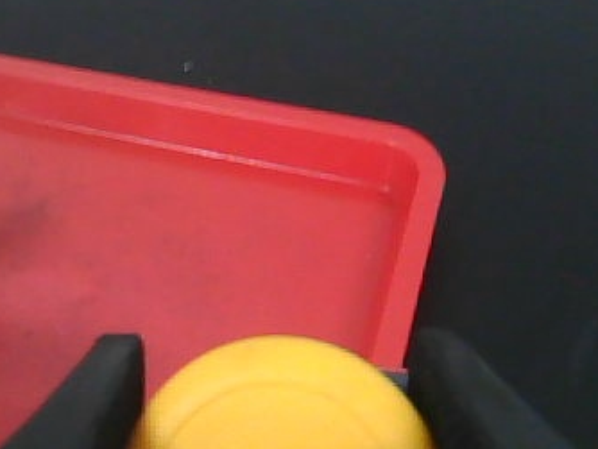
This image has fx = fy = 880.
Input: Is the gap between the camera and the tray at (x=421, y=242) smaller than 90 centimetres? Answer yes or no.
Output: Yes.
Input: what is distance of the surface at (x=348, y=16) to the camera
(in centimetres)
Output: 61.0
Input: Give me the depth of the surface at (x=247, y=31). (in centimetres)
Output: 60.4
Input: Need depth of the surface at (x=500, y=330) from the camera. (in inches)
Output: 17.6
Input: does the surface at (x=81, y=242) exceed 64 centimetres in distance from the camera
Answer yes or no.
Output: No.
